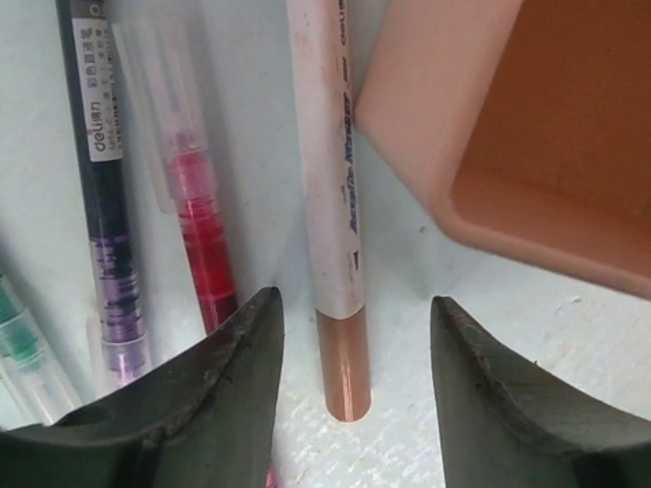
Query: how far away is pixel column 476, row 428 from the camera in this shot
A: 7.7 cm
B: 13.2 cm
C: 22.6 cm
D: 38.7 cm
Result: A
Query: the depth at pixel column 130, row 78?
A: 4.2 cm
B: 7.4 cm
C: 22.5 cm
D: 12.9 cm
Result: D
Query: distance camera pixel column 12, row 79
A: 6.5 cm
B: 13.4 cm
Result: B
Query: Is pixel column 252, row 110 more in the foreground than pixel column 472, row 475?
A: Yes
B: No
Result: B
